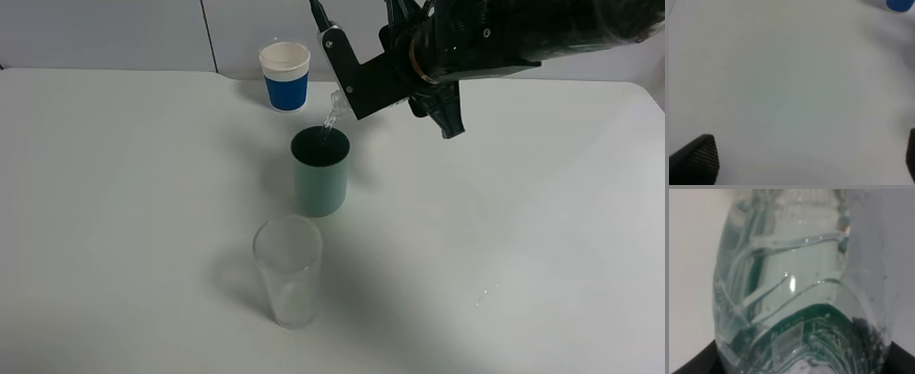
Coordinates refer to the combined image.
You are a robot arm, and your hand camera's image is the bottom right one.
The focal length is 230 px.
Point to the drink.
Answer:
(784, 285)

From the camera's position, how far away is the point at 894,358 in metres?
0.080

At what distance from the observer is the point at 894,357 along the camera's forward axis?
3.20 inches

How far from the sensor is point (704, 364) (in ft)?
0.260

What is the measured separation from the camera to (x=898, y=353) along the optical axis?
0.274 ft

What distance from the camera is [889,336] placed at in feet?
0.985
